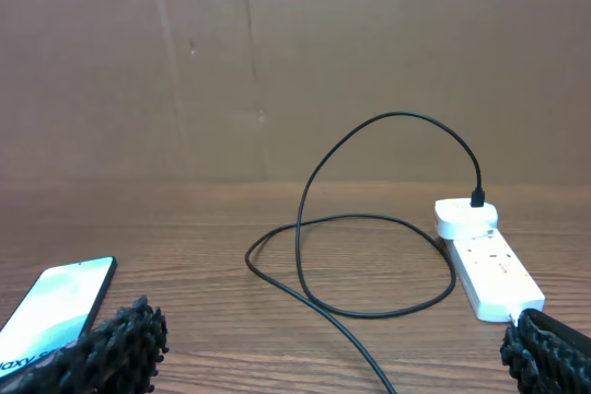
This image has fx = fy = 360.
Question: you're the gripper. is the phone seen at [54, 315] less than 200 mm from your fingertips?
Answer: no

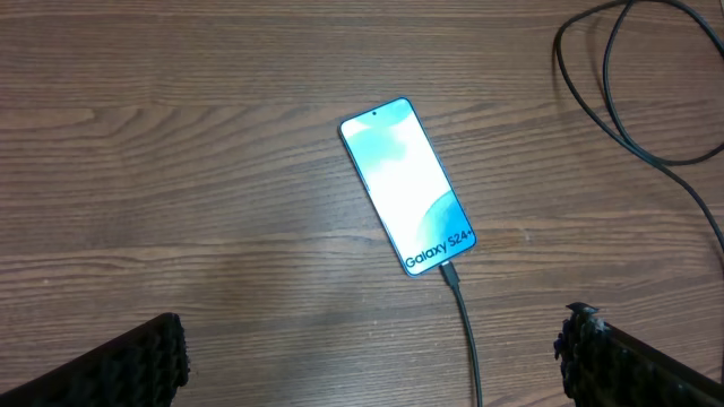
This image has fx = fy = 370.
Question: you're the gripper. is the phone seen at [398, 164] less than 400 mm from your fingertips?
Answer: yes

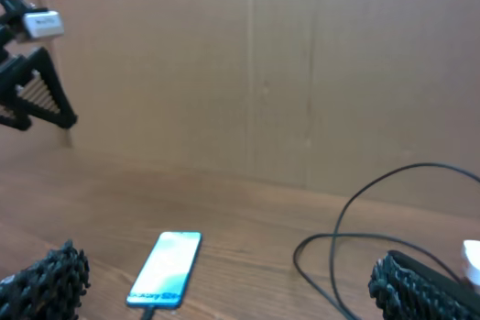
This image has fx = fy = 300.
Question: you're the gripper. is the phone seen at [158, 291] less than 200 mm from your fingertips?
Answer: no

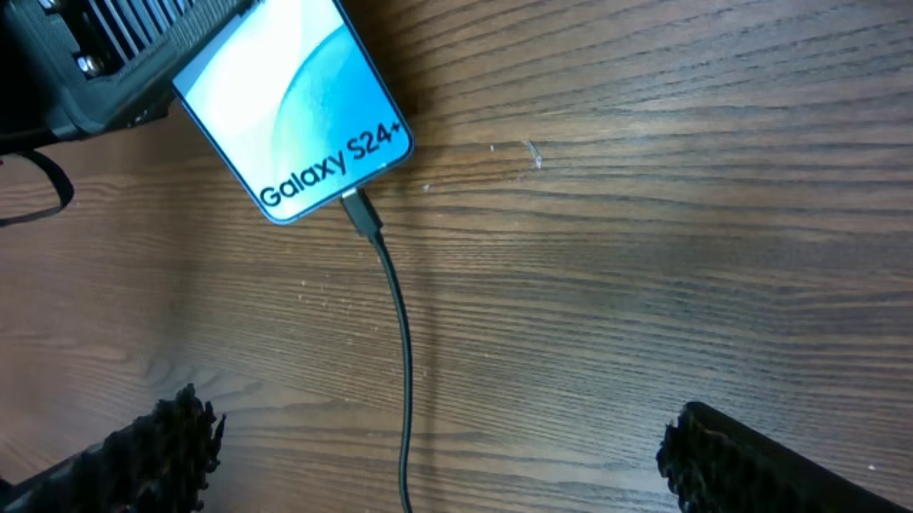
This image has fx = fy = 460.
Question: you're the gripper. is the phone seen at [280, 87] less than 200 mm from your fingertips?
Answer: yes

